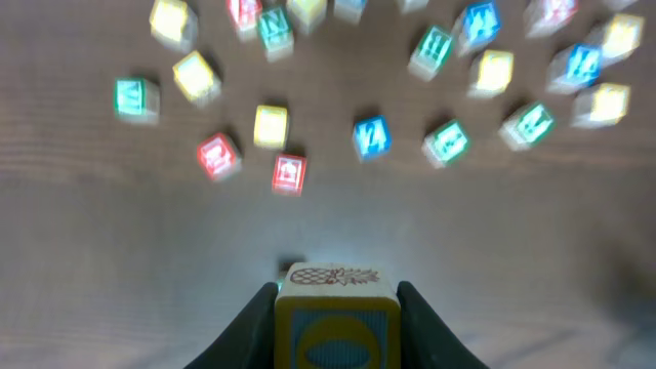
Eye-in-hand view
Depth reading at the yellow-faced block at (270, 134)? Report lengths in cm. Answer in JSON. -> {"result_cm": 32.0}
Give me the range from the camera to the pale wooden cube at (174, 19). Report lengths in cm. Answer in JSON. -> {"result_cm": 31.3}
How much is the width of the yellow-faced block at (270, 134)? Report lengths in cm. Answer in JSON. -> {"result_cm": 3.1}
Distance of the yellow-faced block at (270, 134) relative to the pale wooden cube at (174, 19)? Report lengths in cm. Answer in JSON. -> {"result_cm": 14.1}
